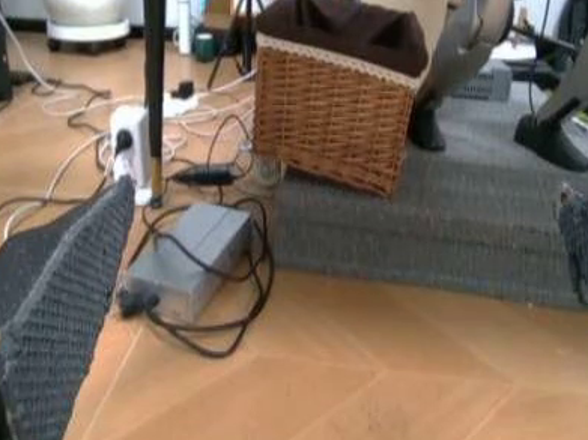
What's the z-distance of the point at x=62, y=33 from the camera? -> about 220.1cm
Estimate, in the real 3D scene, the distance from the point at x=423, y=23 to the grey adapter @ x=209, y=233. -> about 71.4cm
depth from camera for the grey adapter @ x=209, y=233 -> about 94.3cm
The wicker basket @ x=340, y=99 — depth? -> about 90.0cm
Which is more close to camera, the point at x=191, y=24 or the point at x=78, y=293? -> the point at x=78, y=293
